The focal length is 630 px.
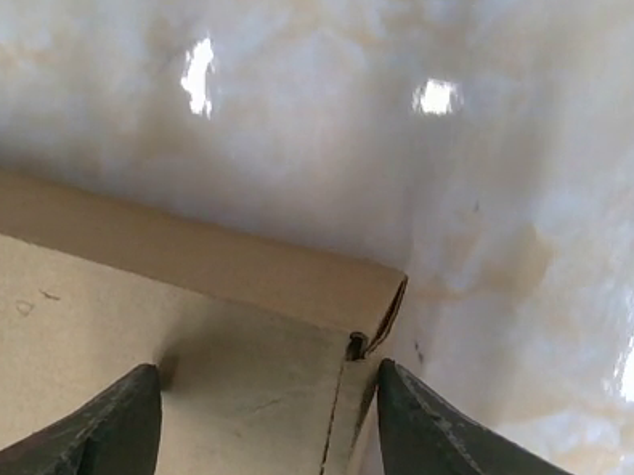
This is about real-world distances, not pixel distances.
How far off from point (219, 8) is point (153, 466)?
0.399 ft

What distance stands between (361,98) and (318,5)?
26 mm

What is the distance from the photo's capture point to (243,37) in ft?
0.58

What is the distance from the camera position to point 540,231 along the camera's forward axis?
164mm

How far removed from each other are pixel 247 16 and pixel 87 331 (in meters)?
0.09

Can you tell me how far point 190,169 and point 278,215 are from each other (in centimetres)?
3.1

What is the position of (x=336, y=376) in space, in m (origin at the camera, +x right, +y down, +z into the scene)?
(0.004, 0.029, 0.131)

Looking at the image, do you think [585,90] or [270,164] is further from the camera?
[270,164]

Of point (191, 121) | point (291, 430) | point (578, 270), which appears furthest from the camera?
point (191, 121)

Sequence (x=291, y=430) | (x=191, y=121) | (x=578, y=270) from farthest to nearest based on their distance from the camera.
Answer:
(x=191, y=121), (x=578, y=270), (x=291, y=430)

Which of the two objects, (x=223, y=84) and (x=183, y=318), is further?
(x=223, y=84)

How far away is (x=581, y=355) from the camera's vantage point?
0.17 metres

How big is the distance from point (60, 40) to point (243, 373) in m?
0.12

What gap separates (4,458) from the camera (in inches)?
3.36

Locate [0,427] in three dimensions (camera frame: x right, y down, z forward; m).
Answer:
(-0.090, 0.054, 0.170)

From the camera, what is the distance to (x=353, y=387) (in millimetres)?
131

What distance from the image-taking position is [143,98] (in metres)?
0.19

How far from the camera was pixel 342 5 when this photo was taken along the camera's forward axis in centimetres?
16.7

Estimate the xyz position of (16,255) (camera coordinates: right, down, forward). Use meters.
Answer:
(-0.073, 0.004, 0.150)

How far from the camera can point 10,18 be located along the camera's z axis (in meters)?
0.20

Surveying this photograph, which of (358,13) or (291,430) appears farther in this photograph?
(358,13)

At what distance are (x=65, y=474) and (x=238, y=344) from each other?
5.9cm

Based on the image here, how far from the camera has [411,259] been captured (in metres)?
0.18
